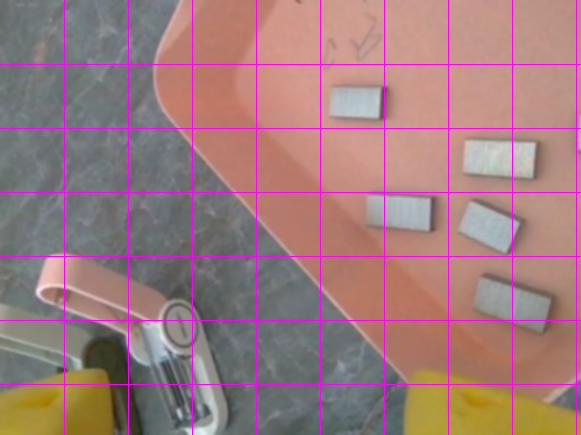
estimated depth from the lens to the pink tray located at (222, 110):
25 centimeters
